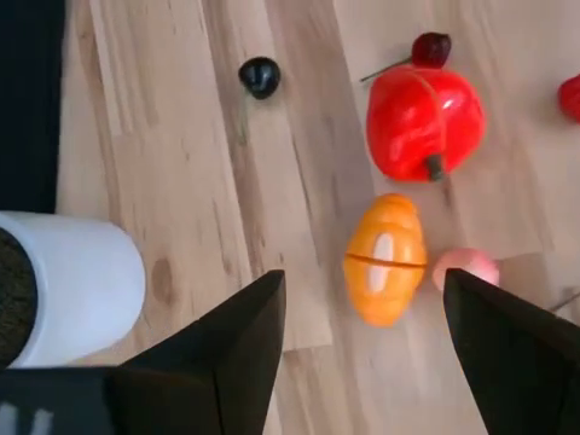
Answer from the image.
**Question:** Which half of the photo, left or right, would you crop off to keep the dark cherry near column 430, row 48?
**Answer:** Left

**Question:** If I stand where the camera is, which way do I move my hand to go from the dark ball to the dark cherry near column 430, row 48, right or left?
**Answer:** Right

